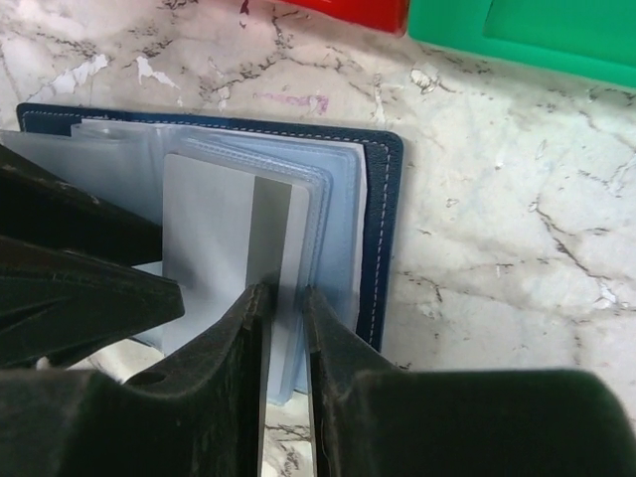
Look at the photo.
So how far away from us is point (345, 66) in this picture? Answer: 13.2 centimetres
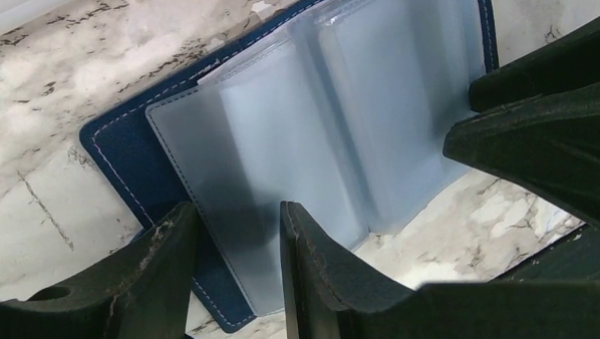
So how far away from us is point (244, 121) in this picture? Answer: 14.4 centimetres
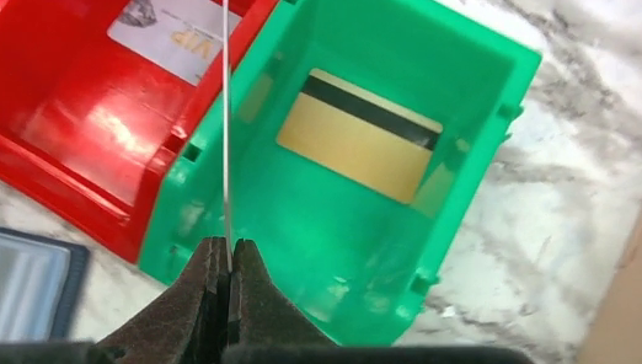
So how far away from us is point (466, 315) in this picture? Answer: 30.7 centimetres
